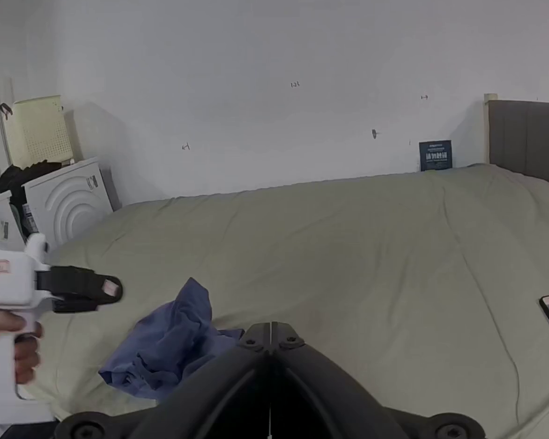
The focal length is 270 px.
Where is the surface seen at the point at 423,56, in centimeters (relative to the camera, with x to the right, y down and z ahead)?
(69.9, -75.5, 96.1)

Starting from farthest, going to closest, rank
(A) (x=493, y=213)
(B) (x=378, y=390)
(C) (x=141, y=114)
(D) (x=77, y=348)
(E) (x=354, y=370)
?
(C) (x=141, y=114)
(A) (x=493, y=213)
(D) (x=77, y=348)
(E) (x=354, y=370)
(B) (x=378, y=390)

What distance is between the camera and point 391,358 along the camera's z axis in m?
0.31

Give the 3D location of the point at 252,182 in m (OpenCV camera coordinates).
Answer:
(-0.114, -0.191, 1.377)

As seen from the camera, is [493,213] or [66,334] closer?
[66,334]

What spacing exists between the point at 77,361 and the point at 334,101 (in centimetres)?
130.3

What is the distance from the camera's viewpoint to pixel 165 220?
1.04 meters

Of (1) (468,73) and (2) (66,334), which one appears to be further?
(1) (468,73)

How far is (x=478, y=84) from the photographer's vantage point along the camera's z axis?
0.94 meters

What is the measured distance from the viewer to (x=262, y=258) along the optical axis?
2.049ft

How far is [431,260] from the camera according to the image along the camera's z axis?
18.95 inches

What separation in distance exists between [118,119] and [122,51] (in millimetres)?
432

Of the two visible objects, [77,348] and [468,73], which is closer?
[77,348]

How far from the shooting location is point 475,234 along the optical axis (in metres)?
0.51

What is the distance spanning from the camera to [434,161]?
1.14 meters

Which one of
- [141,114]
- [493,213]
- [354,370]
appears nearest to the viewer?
[354,370]

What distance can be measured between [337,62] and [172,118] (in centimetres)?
91.4

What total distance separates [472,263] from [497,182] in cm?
55.0

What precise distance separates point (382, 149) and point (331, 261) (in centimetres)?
85.0

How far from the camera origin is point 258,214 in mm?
919

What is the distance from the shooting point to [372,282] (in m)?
0.47

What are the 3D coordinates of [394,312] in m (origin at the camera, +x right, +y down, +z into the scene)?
(0.195, 0.152, 0.390)

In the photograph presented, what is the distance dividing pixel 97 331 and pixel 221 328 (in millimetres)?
277
